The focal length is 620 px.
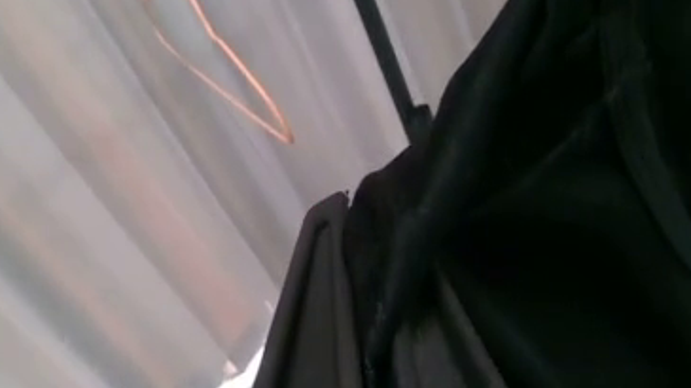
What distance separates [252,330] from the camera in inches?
59.35

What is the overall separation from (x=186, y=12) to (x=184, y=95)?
0.16m

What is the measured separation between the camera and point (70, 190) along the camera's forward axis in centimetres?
113.8

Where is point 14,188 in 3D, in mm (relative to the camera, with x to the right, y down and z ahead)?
(-596, -11, 1065)

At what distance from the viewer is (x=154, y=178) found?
1253mm

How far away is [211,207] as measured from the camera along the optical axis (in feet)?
4.43

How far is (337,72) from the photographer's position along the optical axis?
1477mm

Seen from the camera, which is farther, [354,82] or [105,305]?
[354,82]

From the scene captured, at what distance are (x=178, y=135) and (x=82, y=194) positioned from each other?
8.89 inches

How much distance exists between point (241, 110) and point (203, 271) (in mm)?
377

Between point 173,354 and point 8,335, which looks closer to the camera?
point 8,335

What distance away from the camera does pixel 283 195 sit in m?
1.46

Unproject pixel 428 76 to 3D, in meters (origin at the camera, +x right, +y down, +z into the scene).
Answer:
(0.208, -0.296, 1.599)

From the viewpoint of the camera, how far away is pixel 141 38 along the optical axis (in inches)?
44.78

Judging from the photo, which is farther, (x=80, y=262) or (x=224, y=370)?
(x=224, y=370)

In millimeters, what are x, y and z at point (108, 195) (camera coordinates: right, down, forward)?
(-472, 4, 1198)

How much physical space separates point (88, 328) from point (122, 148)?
0.39 m

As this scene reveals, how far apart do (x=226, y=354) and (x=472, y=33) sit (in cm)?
103.0

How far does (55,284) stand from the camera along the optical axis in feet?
3.83

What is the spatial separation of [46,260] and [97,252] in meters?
0.10

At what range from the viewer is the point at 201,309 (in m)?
1.41
